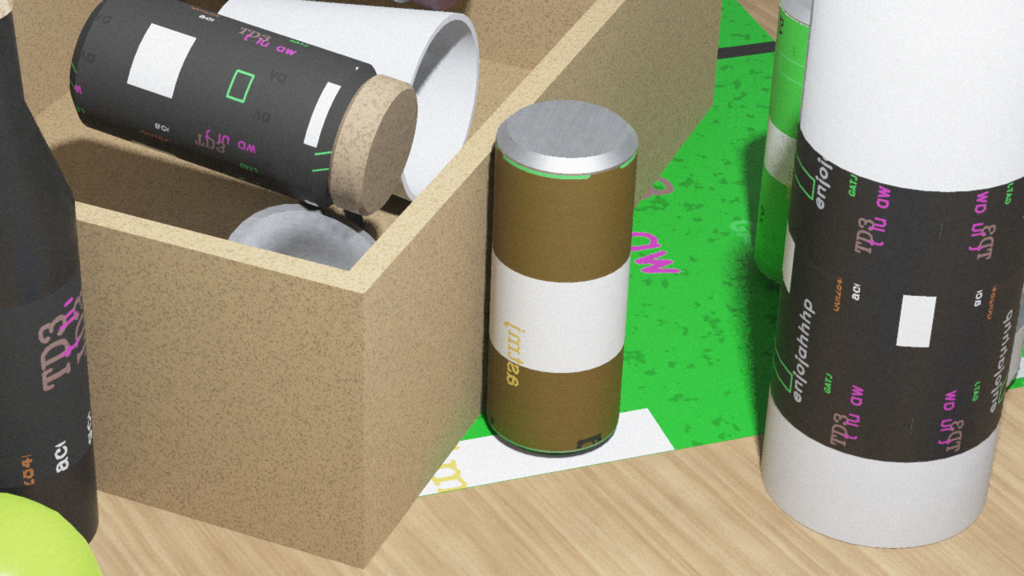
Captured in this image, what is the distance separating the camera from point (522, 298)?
0.91 metres

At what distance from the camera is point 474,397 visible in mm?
958

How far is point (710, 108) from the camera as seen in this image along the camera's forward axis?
1195mm

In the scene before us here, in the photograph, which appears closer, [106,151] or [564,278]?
[564,278]

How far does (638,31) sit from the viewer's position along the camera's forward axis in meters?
1.05

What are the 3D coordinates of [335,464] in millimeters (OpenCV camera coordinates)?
(-63, 63, 864)

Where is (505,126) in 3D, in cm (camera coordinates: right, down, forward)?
(-0.3, -6.0, 89.6)

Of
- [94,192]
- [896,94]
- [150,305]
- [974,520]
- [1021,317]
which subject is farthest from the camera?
[94,192]

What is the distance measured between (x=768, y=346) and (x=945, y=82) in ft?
0.79

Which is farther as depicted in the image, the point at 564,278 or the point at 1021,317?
the point at 1021,317

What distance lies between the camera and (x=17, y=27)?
1124 millimetres

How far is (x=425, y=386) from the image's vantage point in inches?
35.44

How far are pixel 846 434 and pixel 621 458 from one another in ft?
0.34

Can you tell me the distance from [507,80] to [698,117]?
10.0 cm

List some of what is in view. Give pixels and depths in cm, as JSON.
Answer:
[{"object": "jar", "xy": [244, 102], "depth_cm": 94.8}]

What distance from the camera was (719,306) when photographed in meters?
1.04

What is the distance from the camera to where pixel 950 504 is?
0.90 meters

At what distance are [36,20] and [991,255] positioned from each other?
50.5 centimetres
